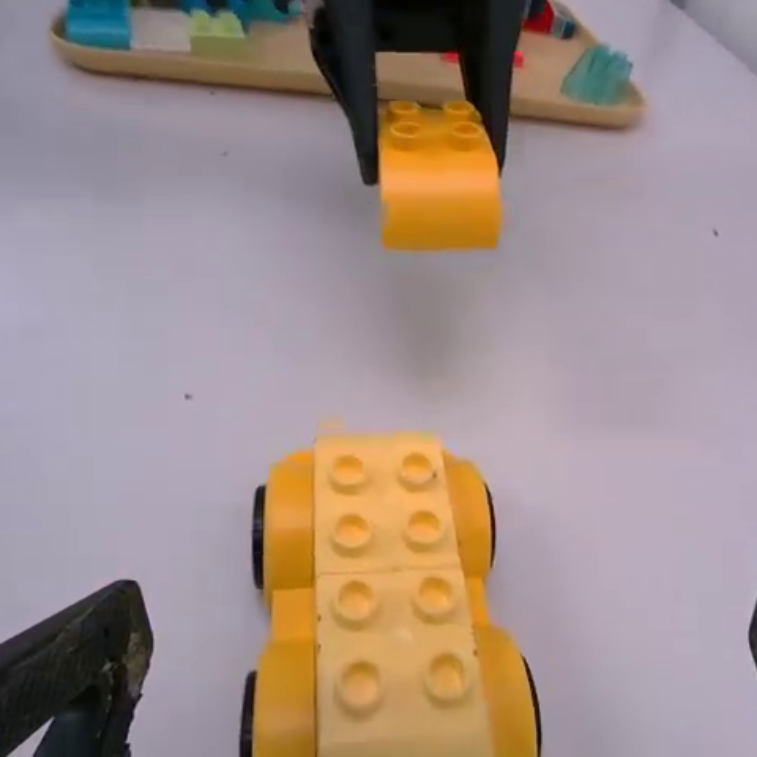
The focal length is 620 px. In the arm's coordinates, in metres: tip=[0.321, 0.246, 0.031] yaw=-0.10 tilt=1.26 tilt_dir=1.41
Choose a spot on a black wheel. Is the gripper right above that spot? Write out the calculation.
Black wheel: at (259, 495)
Where the gripper would land: (425, 685)
Offset right in the image ≈ -0.041 m
Offset up in the image ≈ 0.046 m
Image right, in the arm's axes = (cos(yaw), sin(yaw)) = (cos(-0.10), sin(-0.10)) = (0.995, -0.100)
Image up, in the arm's axes = (-sin(yaw), cos(yaw)) = (0.100, 0.995)
Move = offset right × image right + offset up × image up = -0.041 × (0.995, -0.100) + 0.046 × (0.100, 0.995) = (-0.036, 0.050) m
New position = tip + move = (0.321, 0.246) + (-0.036, 0.050) = (0.285, 0.296) m
Length of the move = √((-0.036)² + 0.050²) = 0.062 m
Lined up (within 0.02 m)? 0.062 ≥ 0.02, so no
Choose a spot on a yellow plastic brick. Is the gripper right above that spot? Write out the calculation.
Yellow plastic brick: at (440, 197)
Where the gripper would land: (425, 685)
Offset right in the image ≈ -0.005 m (as if seen from straight overhead; perspective puts the point's pixel right of the landing spot)
Offset up in the image ≈ 0.107 m
Image right, in the arm's axes = (cos(yaw), sin(yaw)) = (cos(-0.10), sin(-0.10)) = (0.995, -0.100)
Image up, in the arm's axes = (-sin(yaw), cos(yaw)) = (0.100, 0.995)
Move = offset right × image right + offset up × image up = -0.005 × (0.995, -0.100) + 0.107 × (0.100, 0.995) = (0.006, 0.107) m
New position = tip + move = (0.321, 0.246) + (0.006, 0.107) = (0.327, 0.353) m
Length of the move = √(0.006² + 0.107²) = 0.107 m
Lined up (within 0.02 m)? 0.107 ≥ 0.02, so no
